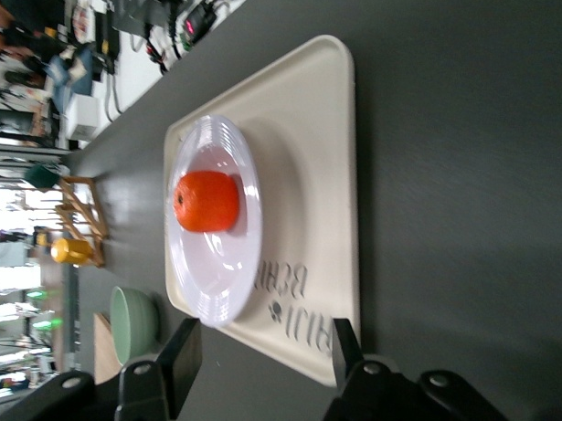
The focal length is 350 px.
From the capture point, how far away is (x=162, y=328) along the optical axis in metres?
0.59

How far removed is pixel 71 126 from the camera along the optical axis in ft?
3.67

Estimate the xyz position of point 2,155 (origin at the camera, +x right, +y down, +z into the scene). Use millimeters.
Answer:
(-988, -194, 1246)

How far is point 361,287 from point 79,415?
0.620ft

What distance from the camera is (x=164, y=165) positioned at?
0.56 m

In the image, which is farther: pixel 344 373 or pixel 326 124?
pixel 326 124

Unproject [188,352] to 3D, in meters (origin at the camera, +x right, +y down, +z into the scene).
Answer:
(-0.037, 0.058, 0.142)

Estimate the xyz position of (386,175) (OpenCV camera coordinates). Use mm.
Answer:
(70, -23, 234)

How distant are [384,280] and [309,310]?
0.08 meters

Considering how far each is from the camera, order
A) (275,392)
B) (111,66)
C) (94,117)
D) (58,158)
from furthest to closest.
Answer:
(58,158) → (94,117) → (111,66) → (275,392)

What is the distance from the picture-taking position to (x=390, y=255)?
231mm

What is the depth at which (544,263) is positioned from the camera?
0.16m

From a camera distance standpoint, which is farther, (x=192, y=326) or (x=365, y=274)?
(x=365, y=274)

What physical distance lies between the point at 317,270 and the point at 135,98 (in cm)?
64.9

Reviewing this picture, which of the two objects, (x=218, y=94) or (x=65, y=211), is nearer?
(x=218, y=94)

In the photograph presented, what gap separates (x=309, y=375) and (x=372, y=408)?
201 millimetres

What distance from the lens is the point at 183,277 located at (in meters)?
0.46

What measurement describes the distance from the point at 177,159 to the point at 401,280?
0.33 meters

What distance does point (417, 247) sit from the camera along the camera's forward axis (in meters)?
0.21

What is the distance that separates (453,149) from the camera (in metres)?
0.20

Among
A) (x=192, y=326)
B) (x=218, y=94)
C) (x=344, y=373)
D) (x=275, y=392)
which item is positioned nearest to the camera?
(x=344, y=373)

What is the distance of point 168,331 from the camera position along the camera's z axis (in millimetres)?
564

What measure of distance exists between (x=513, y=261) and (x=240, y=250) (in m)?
0.26
